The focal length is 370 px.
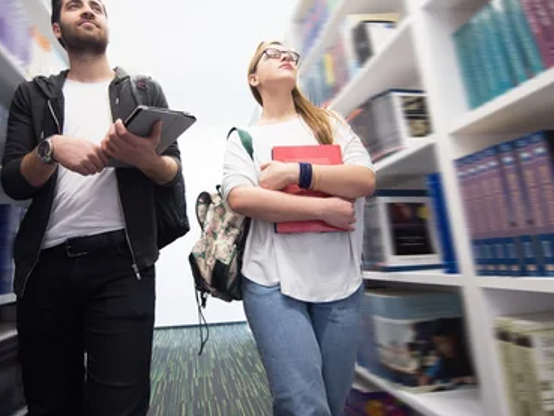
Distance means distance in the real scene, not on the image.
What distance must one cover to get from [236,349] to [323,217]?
3.17 meters

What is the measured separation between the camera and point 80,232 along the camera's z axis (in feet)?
3.09

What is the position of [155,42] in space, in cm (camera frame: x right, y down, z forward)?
(-126, -171, 354)

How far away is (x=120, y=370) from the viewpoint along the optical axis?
0.89 meters

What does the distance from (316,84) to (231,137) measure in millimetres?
1203

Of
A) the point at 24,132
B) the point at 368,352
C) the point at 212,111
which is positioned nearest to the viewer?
the point at 24,132

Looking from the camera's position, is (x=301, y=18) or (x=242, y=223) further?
(x=301, y=18)

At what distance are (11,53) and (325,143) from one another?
1226 millimetres

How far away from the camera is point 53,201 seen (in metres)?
0.95

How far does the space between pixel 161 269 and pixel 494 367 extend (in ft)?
15.0

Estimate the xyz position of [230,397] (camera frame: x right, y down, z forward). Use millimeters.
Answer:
(-318, 1195, 2460)

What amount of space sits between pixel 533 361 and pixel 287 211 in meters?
0.61

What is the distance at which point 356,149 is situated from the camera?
1183 millimetres

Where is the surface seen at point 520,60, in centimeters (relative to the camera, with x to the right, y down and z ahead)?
(58, -36, 97)

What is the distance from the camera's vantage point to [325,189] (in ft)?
3.42

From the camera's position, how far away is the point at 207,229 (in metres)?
1.20

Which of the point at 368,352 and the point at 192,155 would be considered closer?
the point at 368,352

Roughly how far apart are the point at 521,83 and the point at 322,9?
4.40ft

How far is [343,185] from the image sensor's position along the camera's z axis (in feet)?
3.42

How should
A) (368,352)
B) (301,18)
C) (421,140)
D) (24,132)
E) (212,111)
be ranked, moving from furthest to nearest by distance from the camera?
(212,111)
(301,18)
(368,352)
(421,140)
(24,132)

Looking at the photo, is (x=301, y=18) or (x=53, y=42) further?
(x=301, y=18)

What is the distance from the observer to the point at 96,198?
97 cm

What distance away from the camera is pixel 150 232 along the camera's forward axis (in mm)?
971
